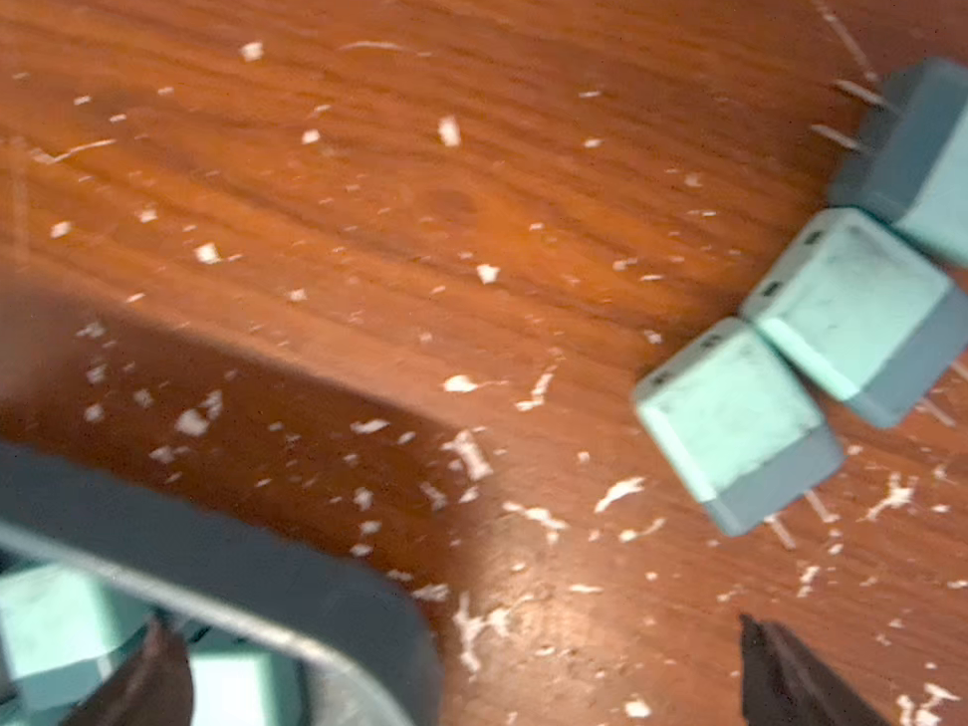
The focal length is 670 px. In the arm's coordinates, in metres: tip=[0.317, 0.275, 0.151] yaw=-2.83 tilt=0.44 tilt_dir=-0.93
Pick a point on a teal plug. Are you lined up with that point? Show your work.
Teal plug: at (854, 306)
Going straight down, the gripper lands at: (496, 432)
Error right in the image ≈ 0.098 m
Error up in the image ≈ 0.044 m
Image right, in the arm's axes = (cos(yaw), sin(yaw)) = (cos(-2.83), sin(-2.83)) = (-0.952, -0.307)
Image up, in the arm's axes = (-sin(yaw), cos(yaw)) = (0.307, -0.952)
Move = error right × image right + error up × image up = 0.098 × (-0.952, -0.307) + 0.044 × (0.307, -0.952) = (-0.080, -0.072) m
New position = tip + move = (0.317, 0.275) + (-0.080, -0.072) = (0.237, 0.203) m
Distance to move = √((-0.080)² + (-0.072)²) = 0.108 m
Lined up (within 0.02 m)? 0.108 ≥ 0.02, so no
